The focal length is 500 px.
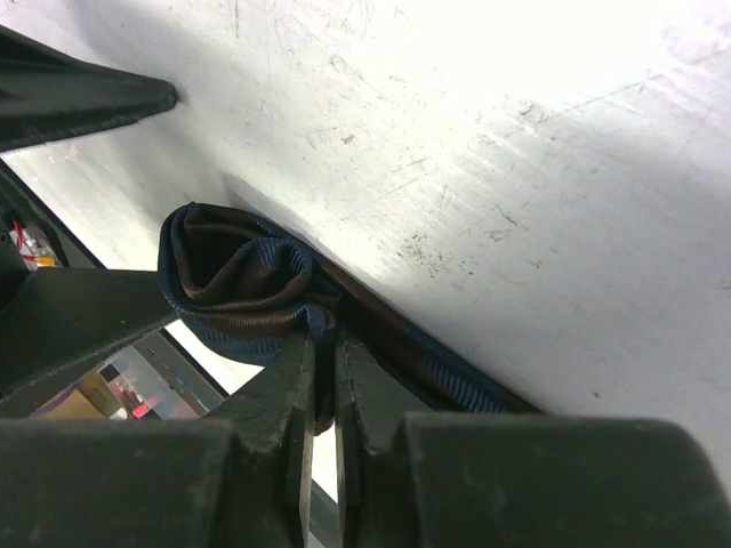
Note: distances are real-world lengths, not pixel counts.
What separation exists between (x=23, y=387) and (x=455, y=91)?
0.160 m

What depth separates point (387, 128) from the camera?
0.096 metres

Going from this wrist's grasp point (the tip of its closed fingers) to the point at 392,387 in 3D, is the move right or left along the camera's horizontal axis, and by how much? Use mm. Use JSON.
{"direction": "right", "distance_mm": 17}

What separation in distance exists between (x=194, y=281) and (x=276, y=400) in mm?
69

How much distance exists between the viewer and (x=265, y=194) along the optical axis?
0.142 metres

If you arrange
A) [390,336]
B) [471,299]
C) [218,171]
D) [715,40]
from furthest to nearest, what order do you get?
[218,171] → [390,336] → [471,299] → [715,40]

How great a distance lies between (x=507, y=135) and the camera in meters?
0.080

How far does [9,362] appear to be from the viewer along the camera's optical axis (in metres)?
0.159

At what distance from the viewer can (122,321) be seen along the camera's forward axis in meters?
0.174

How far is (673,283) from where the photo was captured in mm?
76

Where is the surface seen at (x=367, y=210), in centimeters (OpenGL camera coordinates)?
(0.0, 1.5, -11.5)

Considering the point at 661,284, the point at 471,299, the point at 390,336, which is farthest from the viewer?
the point at 390,336

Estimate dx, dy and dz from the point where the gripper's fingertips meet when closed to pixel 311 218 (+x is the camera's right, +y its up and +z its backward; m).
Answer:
(-0.003, 0.033, 0.016)

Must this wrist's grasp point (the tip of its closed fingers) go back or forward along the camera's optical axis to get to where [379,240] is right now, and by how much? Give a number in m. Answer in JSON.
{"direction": "back", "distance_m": 0.030}

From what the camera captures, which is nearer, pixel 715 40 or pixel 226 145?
pixel 715 40

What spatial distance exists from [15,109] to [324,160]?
7.8cm

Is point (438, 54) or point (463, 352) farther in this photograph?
point (463, 352)

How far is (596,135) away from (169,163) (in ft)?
0.483

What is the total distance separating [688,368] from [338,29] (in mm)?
83

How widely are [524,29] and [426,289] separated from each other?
62 millimetres

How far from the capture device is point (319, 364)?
12.7 centimetres

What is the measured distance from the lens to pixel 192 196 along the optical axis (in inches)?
7.01

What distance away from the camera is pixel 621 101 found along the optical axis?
0.066 meters

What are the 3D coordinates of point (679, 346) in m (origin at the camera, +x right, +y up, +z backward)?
(0.050, -0.012, -0.082)

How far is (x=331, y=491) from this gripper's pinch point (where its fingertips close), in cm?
19.5

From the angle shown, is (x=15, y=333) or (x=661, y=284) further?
(x=15, y=333)

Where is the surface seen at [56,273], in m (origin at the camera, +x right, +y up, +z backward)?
(-0.126, 0.000, -0.194)
